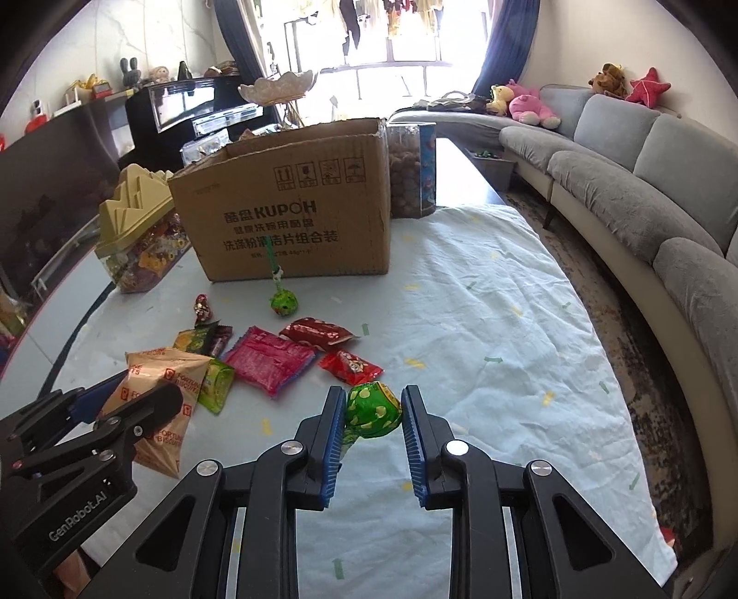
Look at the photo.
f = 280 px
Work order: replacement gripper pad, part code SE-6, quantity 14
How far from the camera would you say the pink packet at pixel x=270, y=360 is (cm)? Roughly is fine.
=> 21
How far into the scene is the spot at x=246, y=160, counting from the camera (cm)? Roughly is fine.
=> 21
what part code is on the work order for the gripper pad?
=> The part code for the gripper pad is SE-6.
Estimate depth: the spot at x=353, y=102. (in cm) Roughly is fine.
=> 322
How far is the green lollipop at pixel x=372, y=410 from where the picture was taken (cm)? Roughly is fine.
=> 10
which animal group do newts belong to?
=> amphibians
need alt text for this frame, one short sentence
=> A gripper works over a cloth-covered table with wrapped sweets and a cardboard box in a living room.
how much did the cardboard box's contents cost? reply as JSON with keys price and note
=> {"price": null, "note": "can't tell the cost from the photo"}
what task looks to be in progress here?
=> picking up wrapped sweets
